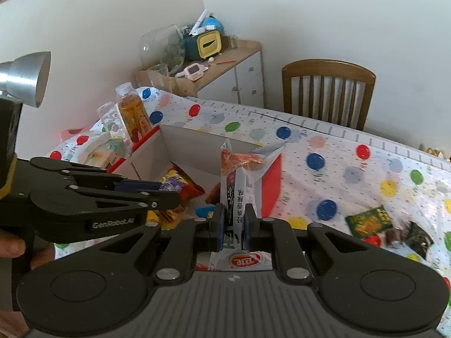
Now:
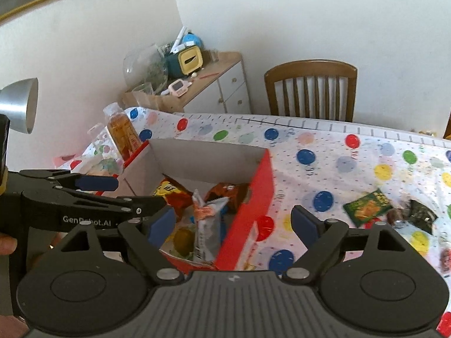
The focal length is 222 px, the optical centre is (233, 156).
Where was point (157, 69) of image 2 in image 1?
[174, 50]
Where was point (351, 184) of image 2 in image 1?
[356, 196]
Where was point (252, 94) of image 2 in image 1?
[267, 85]
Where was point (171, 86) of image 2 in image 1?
[187, 69]
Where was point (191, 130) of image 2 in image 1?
[202, 118]
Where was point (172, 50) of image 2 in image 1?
[192, 32]
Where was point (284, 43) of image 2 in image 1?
[306, 39]
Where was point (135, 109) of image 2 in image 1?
[148, 89]
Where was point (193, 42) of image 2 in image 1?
[213, 27]
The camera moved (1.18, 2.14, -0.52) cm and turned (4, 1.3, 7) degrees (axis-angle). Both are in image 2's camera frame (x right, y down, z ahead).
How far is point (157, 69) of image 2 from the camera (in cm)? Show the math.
Match in image 1: (174, 50)
Lens distortion: too large to triangulate
Depth by eye: about 94.8 cm
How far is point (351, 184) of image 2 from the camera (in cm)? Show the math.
Match in image 1: (356, 196)
Lens distortion: too large to triangulate
Depth by eye: about 38.6 cm
